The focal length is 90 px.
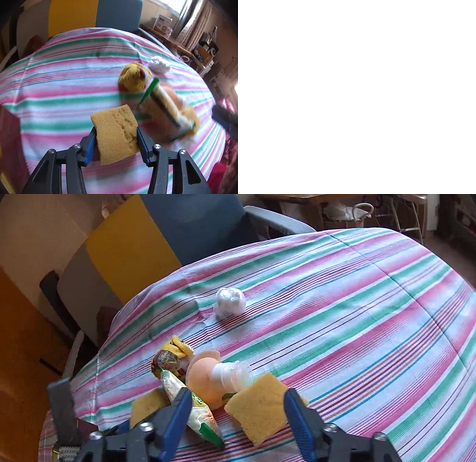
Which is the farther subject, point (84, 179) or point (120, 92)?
point (120, 92)

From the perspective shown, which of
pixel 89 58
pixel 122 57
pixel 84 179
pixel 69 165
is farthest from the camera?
pixel 122 57

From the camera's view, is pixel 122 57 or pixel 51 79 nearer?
pixel 51 79

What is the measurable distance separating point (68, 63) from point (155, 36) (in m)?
0.848

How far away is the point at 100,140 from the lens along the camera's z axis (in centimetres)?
9.4

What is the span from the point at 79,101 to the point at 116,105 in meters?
0.064

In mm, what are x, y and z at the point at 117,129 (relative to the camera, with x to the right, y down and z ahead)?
(1, 30, 104)

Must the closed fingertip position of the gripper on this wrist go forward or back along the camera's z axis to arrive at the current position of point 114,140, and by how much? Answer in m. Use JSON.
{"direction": "back", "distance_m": 0.034}

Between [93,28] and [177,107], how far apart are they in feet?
1.078

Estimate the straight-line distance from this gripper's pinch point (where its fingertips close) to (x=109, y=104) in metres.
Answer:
0.046

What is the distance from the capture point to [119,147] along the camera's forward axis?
9.4 centimetres

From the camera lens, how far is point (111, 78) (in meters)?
0.187

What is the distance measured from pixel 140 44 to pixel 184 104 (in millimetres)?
234

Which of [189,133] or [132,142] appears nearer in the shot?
[132,142]

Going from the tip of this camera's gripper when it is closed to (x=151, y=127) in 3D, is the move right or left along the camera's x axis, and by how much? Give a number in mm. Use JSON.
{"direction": "right", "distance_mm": 62}

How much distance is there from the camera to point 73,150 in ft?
0.219

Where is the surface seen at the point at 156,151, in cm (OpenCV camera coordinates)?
(3.5, 4.2, 6.8)

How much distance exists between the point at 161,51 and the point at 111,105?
1.086ft

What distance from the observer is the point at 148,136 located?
0.091 m

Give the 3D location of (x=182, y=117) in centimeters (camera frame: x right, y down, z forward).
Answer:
(10.2, 2.0, 11.5)

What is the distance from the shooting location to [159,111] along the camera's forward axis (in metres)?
0.122

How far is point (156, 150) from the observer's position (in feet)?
0.226

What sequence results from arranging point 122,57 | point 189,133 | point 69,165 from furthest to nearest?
point 122,57 → point 189,133 → point 69,165

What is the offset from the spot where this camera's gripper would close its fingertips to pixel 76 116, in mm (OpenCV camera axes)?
(-64, -16, 2)

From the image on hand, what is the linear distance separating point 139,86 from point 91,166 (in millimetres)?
144

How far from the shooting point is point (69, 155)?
0.197 feet

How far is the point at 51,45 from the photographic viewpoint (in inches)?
6.89
